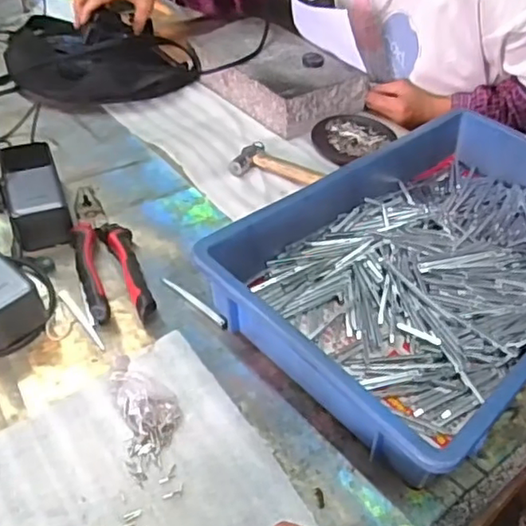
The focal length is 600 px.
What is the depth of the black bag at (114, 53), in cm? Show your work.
Opposite edges: (10, 76), (193, 49)
True size parallel to the image plane ≈ 28.5 cm
Size in the image = √((193 − 10)² + (76 − 49)²) = 185 px
Distance from the camera = focal length × true size / size in the image = 600 × 28.5 / 185 = 92.4 cm
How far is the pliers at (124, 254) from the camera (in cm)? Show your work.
Opposite edges: (93, 190), (138, 317)
True size parallel to the image plane ≈ 14.1 cm
Size in the image = √((138 − 93)² + (317 − 190)²) = 135 px
Distance from the camera = focal length × true size / size in the image = 600 × 14.1 / 135 = 62.7 cm
